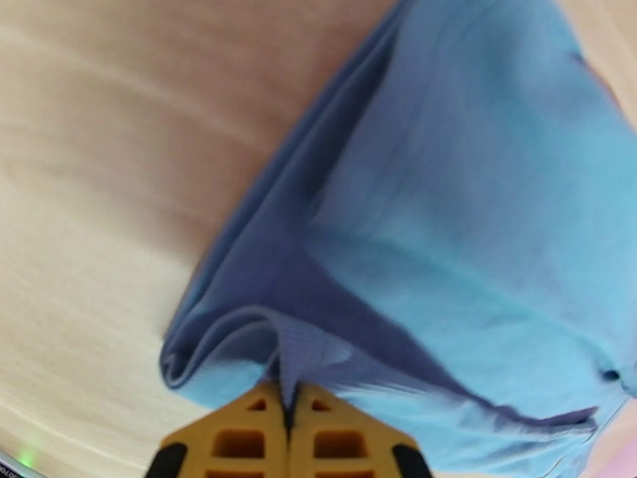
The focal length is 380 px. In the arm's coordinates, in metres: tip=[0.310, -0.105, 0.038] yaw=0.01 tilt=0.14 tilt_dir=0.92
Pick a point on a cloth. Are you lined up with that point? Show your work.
Cloth: pixel (428, 256)
Spot straight below the gripper: (283, 328)
Offset right in the picture ~ 0.045 m
Offset up in the picture ~ 0.026 m
Picture right, in the arm's axes = (cos(yaw), sin(yaw)) = (cos(0.01), sin(0.01)) = (1.000, 0.010)
Picture up, in the arm's axes = (-sin(yaw), cos(yaw)) = (-0.010, 1.000)
Move = offset right * picture right + offset up * picture up = 0.045 * (1.000, 0.010) + 0.026 * (-0.010, 1.000) = (0.045, 0.026) m
Goal = tip + move = (0.310, -0.105) + (0.045, 0.026) = (0.355, -0.079) m
Length of the move = sqrt(0.045**2 + 0.026**2) = 0.052 m
Lined up (within 0.02 m)? 0.052 >= 0.02, so no
